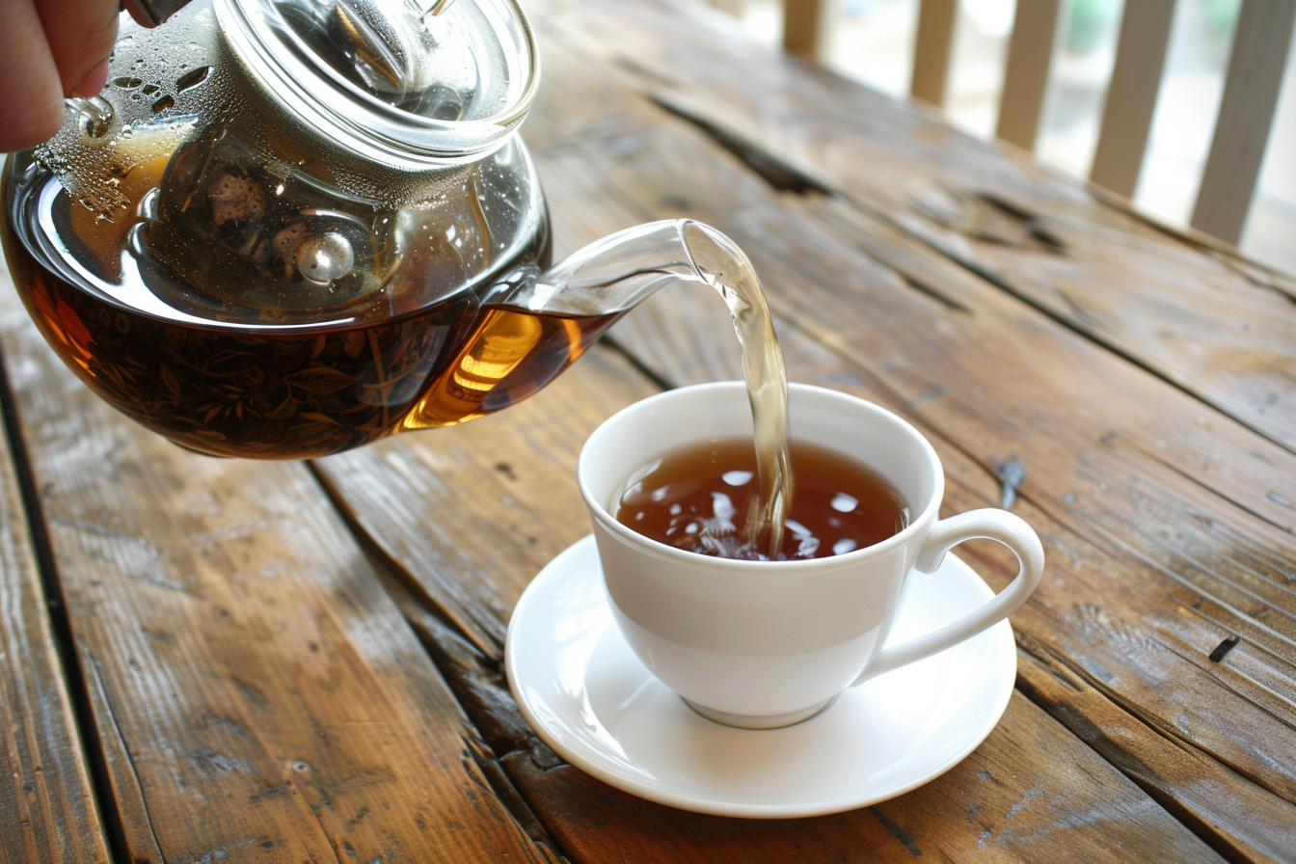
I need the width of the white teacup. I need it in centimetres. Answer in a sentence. It measures about 9.4 cm.
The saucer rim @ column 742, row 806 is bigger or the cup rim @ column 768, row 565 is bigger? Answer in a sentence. The saucer rim is the bigger object.
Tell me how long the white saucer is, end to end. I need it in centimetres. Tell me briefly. About 13.8 cm.
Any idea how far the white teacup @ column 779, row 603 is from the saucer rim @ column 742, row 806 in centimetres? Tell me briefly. Roughly 5.4 cm in a straight line.
